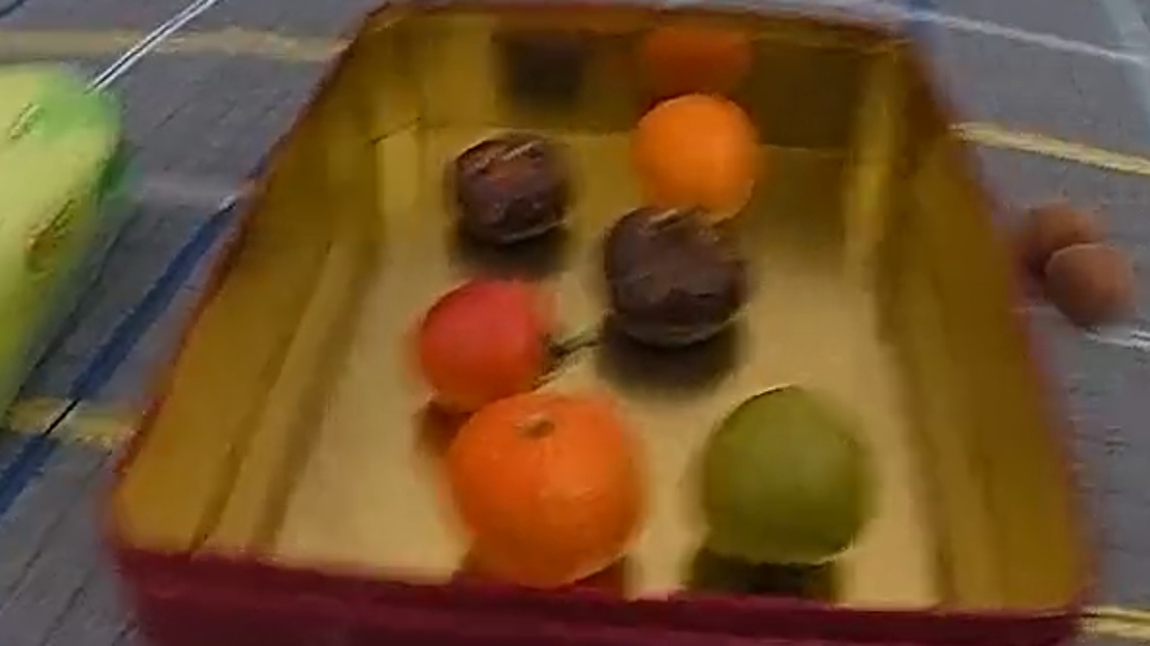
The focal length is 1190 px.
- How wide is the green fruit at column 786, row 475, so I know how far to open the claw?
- 1.4 in.
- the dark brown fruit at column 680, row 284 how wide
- 1.4 in.
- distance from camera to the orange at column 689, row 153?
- 12.8 in.
